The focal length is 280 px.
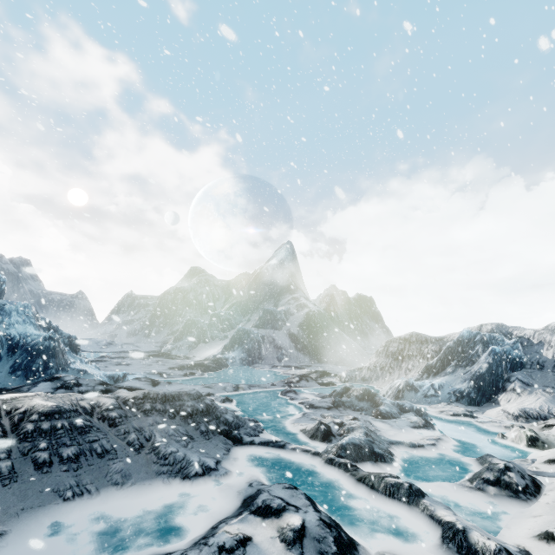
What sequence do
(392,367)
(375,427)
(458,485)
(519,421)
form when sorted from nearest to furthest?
(458,485) → (375,427) → (519,421) → (392,367)

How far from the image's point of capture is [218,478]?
6.78 m

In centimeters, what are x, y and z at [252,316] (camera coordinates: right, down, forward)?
(-571, 912, 6412)

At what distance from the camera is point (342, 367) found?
41688 millimetres

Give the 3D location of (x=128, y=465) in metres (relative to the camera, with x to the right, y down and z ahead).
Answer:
(-3.63, 4.58, 6.77)

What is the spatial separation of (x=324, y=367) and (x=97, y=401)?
1432 inches

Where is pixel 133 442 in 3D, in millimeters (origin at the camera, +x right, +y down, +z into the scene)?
(-3891, 4479, 7523)

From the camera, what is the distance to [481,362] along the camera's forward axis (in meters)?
19.4

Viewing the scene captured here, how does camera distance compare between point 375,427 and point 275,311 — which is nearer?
point 375,427

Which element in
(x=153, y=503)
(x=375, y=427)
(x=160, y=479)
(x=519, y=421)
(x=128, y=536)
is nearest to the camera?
(x=128, y=536)

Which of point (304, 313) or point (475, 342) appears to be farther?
point (304, 313)

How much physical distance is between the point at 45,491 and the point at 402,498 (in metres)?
7.48

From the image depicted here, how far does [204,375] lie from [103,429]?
67.0ft

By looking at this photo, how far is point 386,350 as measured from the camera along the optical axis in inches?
1135

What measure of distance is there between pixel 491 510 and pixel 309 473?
419cm

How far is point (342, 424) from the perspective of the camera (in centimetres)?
1116

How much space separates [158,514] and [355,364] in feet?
153

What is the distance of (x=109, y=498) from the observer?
5836 millimetres

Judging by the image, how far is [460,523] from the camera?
4.95 meters

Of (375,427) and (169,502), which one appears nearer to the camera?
(169,502)

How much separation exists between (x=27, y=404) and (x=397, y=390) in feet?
62.4

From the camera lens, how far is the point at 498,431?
1241 centimetres

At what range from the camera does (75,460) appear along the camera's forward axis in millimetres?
6434
